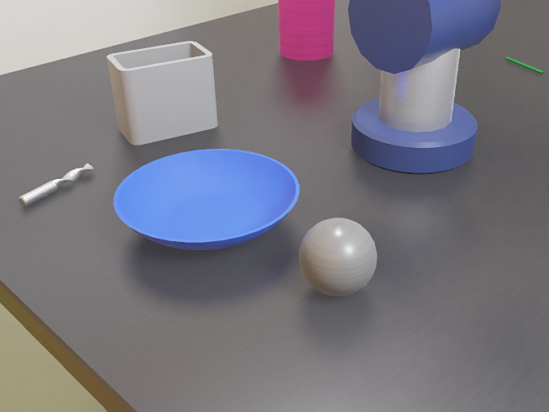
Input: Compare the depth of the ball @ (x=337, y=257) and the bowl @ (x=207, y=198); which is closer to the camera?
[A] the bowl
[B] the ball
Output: B
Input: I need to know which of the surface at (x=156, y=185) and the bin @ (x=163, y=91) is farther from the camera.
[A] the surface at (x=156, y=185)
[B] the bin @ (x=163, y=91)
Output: B
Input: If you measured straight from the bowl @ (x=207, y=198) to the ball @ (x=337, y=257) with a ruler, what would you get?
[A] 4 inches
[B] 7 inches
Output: B
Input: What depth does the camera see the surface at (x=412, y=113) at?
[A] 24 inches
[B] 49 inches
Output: A
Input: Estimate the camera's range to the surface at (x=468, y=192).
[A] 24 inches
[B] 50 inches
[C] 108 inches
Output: A
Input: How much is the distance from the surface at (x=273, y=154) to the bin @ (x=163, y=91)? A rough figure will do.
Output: 5 inches
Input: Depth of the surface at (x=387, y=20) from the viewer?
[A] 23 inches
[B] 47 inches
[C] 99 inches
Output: A
